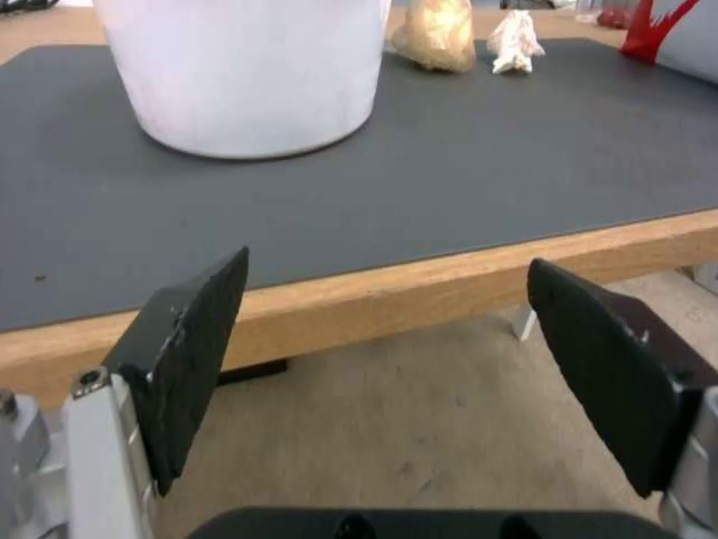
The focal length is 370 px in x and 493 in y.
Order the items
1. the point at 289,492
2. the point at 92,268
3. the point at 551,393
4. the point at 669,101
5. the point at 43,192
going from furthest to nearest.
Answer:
the point at 551,393 > the point at 289,492 > the point at 669,101 > the point at 43,192 > the point at 92,268

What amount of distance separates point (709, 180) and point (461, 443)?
2.718ft

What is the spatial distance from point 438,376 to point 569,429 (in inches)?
14.71

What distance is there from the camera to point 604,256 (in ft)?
0.659

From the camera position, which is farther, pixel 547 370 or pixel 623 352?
pixel 547 370

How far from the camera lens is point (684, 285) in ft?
4.832

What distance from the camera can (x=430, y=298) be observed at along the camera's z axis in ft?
0.587

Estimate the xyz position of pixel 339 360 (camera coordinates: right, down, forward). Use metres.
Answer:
(-0.064, 0.217, 1.165)

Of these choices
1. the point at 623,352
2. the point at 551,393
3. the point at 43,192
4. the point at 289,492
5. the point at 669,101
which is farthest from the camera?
the point at 551,393

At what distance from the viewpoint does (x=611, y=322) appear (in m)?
0.089

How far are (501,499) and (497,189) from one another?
2.762 ft

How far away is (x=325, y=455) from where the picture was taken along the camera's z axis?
950 millimetres

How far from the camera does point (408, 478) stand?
3.004 ft

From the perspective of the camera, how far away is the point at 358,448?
96.8cm

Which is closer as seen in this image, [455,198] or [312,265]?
[312,265]

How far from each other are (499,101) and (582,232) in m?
0.178

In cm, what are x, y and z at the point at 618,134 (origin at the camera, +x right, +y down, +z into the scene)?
(22.0, -8.6, 30.8)

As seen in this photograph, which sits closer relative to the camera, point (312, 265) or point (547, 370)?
point (312, 265)

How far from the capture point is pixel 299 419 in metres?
1.018

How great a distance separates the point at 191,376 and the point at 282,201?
0.427ft

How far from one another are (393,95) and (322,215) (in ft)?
0.593

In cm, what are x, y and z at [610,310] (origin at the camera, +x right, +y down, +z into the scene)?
(6.3, 0.8, 9.1)

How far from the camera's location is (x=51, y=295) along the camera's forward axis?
0.153 m
